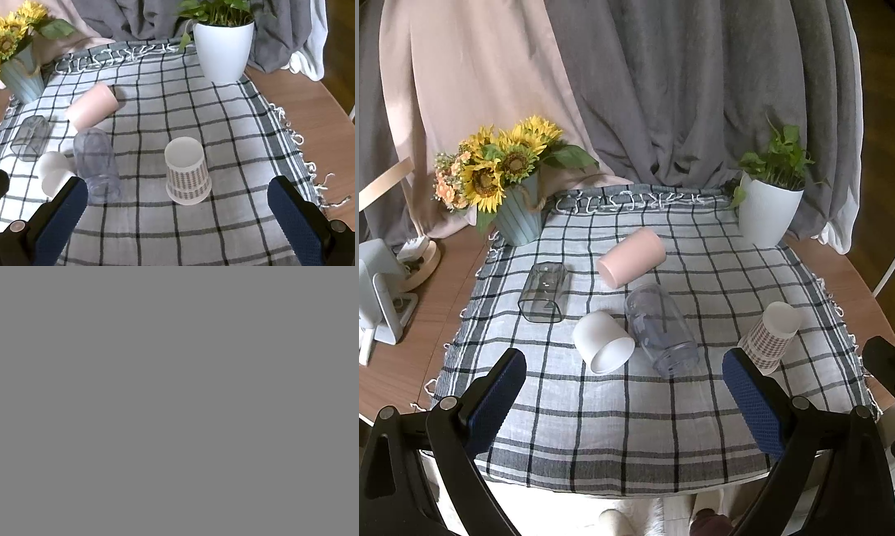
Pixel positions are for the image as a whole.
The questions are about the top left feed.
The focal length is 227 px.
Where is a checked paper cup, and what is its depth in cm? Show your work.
Pixel: (187, 172)
Edges: (166, 172), (207, 170)
Apparent size = √((207 - 166)² + (172 - 170)²) = 41 px
Physical size ≈ 5.5 cm
Depth = focal length × physical size / apparent size = 227 × 5.5 / 41 = 30.5 cm
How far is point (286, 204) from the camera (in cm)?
8.9
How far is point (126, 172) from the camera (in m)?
0.39
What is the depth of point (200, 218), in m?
0.32
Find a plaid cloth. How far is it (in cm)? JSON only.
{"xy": [211, 229], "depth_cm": 30.0}
